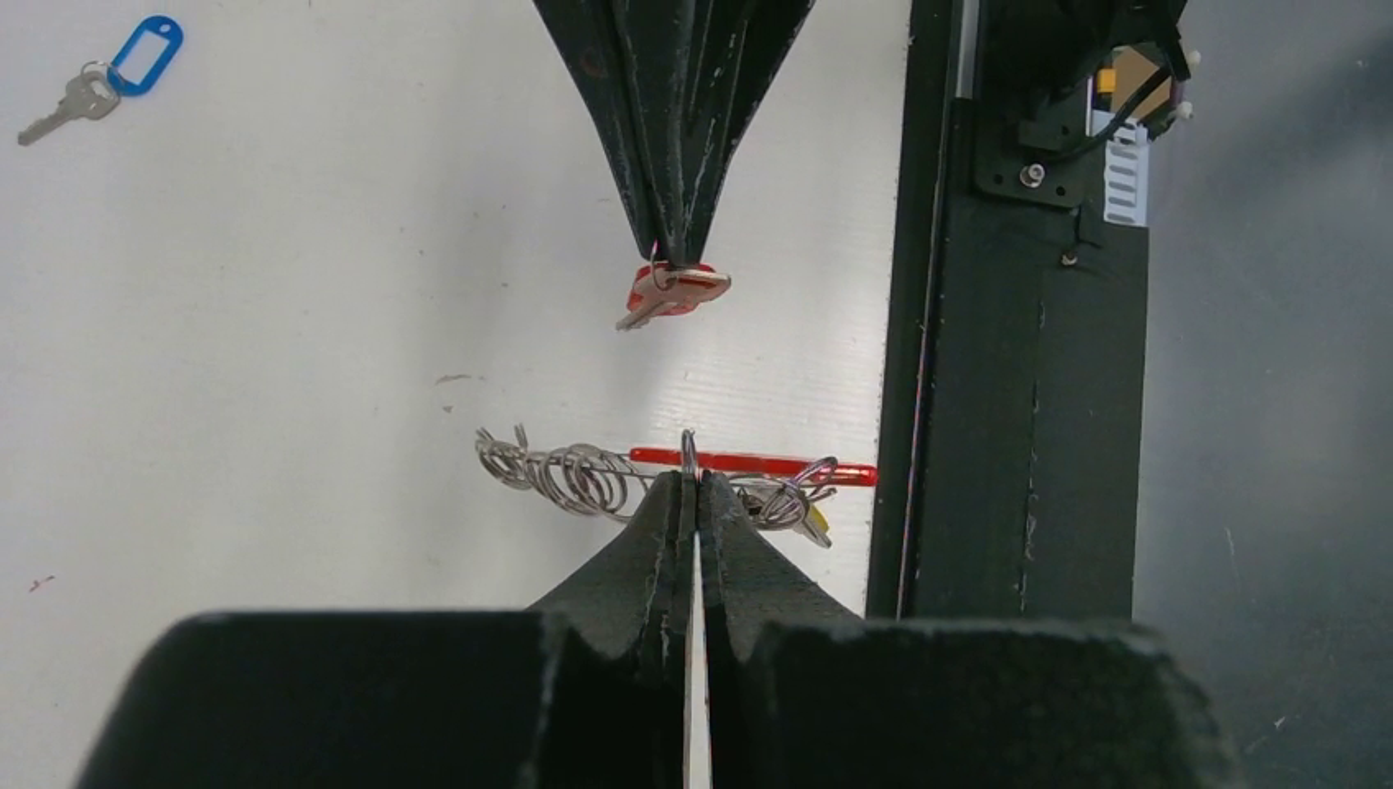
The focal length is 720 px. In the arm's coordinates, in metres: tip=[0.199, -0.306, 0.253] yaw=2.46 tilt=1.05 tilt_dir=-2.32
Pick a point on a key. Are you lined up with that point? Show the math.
Key: pixel (89, 102)
Spot straight below the gripper: (654, 508)
Offset right in the image ≈ -0.302 m
Offset up in the image ≈ 0.209 m
Image right, in the arm's axes = (cos(yaw), sin(yaw)) = (cos(2.46), sin(2.46)) = (-0.777, 0.630)
Image up, in the arm's axes = (-sin(yaw), cos(yaw)) = (-0.630, -0.777)
Move = offset right · image right + offset up · image up = -0.302 · (-0.777, 0.630) + 0.209 · (-0.630, -0.777) = (0.103, -0.353) m
Target = tip + move = (0.199, -0.306) + (0.103, -0.353) = (0.302, -0.659) m
Distance to move = √(0.103² + (-0.353)²) = 0.368 m
Lined up (within 0.02 m)? 0.368 ≥ 0.02, so no
